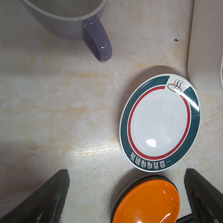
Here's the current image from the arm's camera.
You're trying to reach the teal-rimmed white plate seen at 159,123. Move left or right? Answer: Should be right.
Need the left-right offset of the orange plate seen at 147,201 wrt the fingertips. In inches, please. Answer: Approximately 2.0 inches right.
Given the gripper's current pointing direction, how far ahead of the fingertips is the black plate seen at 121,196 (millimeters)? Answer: It's 82 millimeters.
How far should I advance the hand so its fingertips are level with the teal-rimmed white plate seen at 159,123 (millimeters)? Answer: 152 millimeters in the pointing direction.
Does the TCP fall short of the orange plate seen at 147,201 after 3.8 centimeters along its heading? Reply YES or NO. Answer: YES
